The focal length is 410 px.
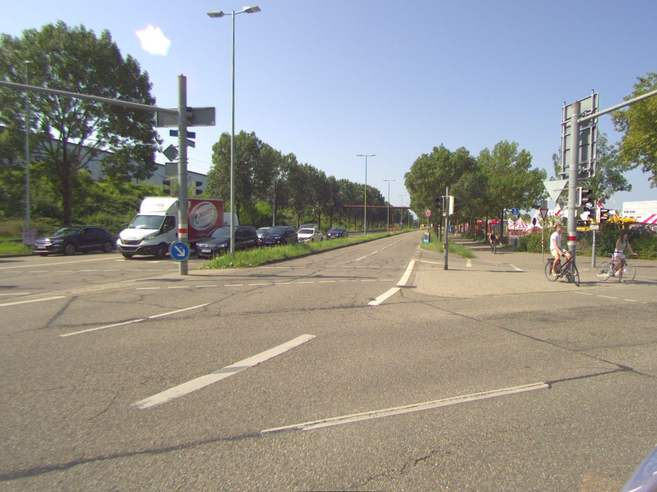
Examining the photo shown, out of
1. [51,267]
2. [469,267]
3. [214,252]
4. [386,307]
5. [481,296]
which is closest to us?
[386,307]

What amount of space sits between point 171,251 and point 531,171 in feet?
105

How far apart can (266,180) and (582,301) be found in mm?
46478

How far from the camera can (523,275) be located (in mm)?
15062

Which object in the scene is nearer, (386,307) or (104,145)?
(386,307)

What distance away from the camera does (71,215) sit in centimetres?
3254

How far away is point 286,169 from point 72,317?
5475 centimetres

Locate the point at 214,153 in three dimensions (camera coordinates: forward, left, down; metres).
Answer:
(49.73, 13.79, -10.79)

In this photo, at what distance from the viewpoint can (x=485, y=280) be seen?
13.4 metres

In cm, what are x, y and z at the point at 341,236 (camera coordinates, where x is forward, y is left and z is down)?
(3615, -119, -80)

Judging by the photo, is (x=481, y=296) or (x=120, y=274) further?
(x=120, y=274)

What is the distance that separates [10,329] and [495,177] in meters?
35.4

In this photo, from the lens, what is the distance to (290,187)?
5988 centimetres

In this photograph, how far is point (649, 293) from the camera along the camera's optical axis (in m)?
10.5

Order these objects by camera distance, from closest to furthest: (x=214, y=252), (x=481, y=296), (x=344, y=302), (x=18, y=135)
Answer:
(x=344, y=302), (x=481, y=296), (x=214, y=252), (x=18, y=135)

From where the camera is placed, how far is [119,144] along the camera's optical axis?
27.8 meters

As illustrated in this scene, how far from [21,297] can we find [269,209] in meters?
64.3

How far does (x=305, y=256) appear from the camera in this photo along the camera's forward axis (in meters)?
22.5

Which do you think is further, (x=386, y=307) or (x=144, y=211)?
(x=144, y=211)

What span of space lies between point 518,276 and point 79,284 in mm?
14028

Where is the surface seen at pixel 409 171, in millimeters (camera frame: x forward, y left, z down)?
(34922, -7008, -6166)

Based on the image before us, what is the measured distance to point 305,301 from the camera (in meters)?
8.99

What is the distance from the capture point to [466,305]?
27.9 feet
